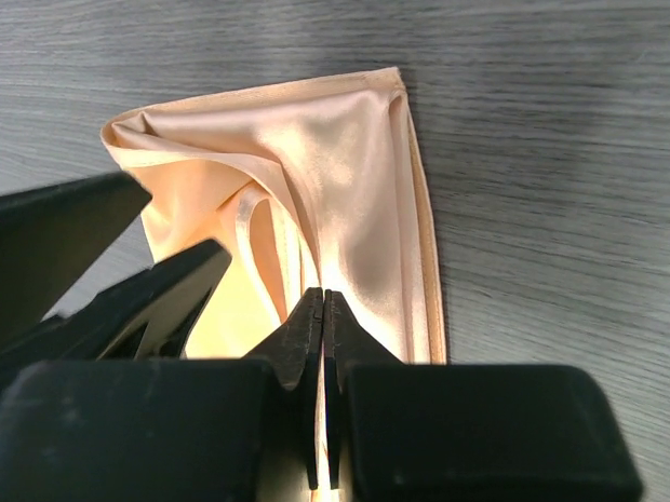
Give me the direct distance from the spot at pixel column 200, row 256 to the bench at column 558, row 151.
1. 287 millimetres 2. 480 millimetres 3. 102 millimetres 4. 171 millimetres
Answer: 3
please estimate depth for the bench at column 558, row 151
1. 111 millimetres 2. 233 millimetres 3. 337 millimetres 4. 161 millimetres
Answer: 1
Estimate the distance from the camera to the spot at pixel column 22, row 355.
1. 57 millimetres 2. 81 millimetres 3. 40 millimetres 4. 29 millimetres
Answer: 2
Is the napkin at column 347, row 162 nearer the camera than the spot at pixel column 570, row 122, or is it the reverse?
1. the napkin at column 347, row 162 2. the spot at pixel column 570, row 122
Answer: 2
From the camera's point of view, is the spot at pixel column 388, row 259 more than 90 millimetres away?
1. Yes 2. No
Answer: 1
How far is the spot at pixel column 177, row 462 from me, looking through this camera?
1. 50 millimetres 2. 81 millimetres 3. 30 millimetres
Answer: 3
